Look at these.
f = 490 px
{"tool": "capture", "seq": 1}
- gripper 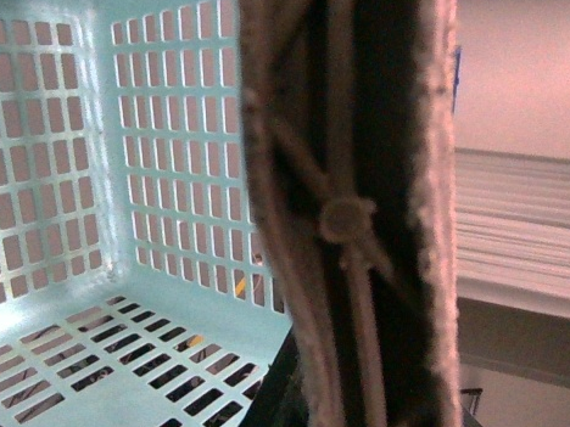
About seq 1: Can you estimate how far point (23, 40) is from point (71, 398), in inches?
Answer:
8.1 in.
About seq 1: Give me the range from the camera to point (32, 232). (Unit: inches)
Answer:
12.3 in.
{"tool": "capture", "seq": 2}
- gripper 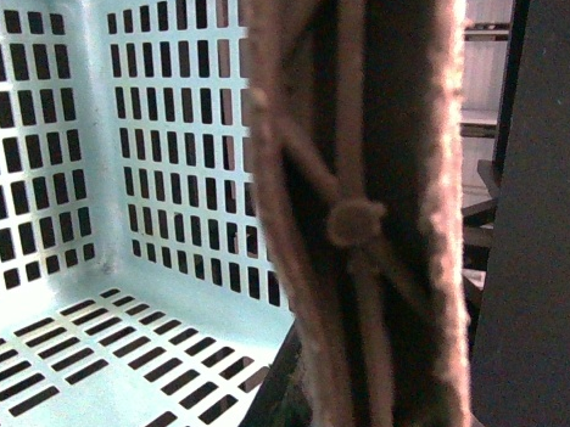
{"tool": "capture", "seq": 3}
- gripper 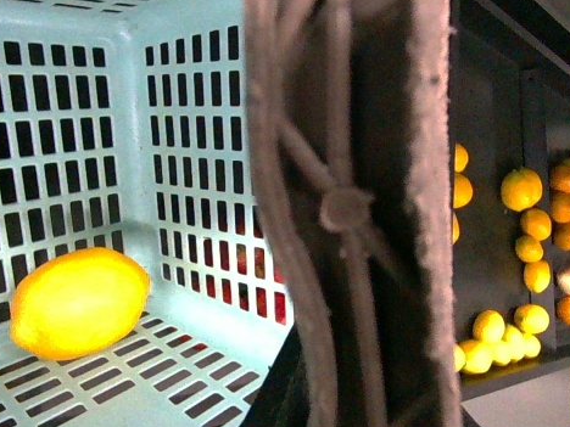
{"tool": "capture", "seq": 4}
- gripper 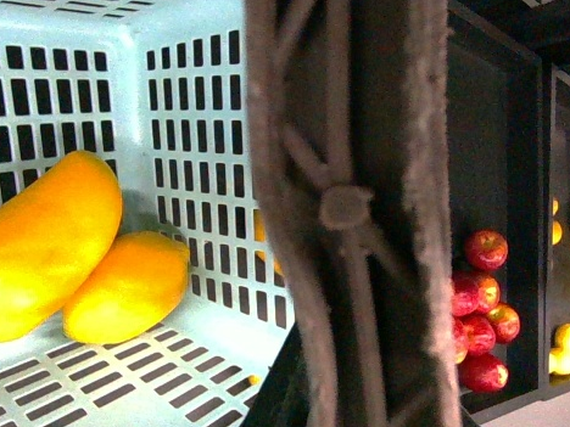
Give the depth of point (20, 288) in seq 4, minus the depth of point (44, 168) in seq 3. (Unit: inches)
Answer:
-2.5 in.
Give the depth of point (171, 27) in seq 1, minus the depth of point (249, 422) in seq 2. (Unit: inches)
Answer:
8.2 in.
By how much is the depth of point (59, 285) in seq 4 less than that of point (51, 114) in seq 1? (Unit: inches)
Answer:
1.9 in.
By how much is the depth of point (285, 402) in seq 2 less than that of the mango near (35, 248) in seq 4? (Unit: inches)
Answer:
6.6 in.
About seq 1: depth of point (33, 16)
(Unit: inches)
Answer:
11.2 in.
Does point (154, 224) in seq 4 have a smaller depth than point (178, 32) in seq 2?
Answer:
No.
